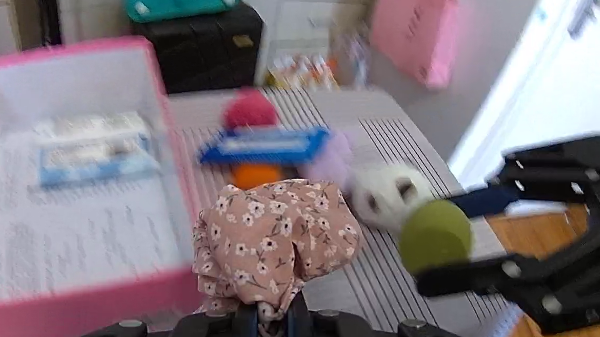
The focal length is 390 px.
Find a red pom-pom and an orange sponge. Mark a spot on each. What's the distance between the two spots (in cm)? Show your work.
Red pom-pom: pixel (253, 108), depth ≈ 45.8 cm
Orange sponge: pixel (247, 175), depth ≈ 40.4 cm
Offset in the image plane ≈ 8.3 cm
Depth offset = 45.8 - 40.4 = 5.4 cm
Straight-line distance = sqrt(offset in the image plane^2 + depth offset^2) = sqrt(8.3^2 + 5.4^2) = 9.9 cm
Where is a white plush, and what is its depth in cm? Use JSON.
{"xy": [387, 194], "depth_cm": 37.5}
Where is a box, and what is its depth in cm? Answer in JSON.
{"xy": [22, 268], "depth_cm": 30.5}
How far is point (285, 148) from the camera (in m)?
0.377
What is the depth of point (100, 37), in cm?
103.1
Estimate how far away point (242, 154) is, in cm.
39.3
